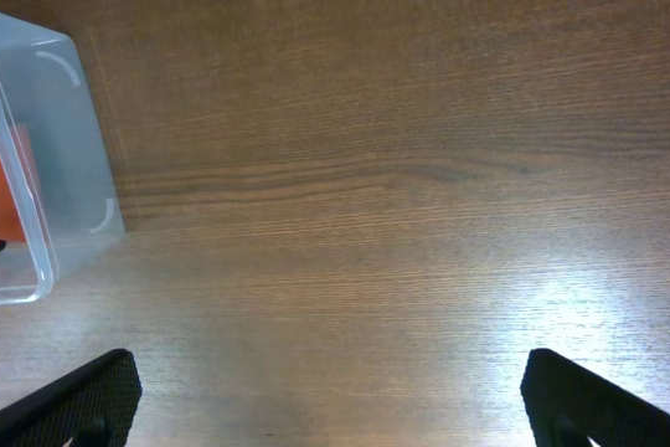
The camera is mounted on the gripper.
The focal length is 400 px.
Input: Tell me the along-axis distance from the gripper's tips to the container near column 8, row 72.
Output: 0.178 meters in the pointing direction.
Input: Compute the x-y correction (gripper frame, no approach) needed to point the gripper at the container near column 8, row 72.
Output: Move the gripper 0.189 meters left and 0.054 meters up.
